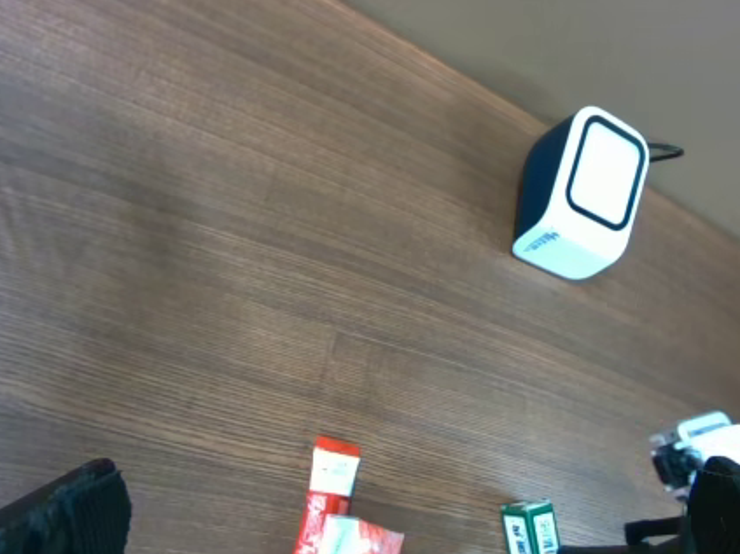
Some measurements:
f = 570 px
| the spot at [111, 448] camera depth (m) | 0.32 |
| Distance (the spot at [662, 336], the spot at [35, 465]) (m) | 0.52 |
| closest to lens, the spot at [35, 465] or the spot at [662, 336] | spot at [35, 465] |
| the spot at [207, 282] observed depth (m) | 0.37 |
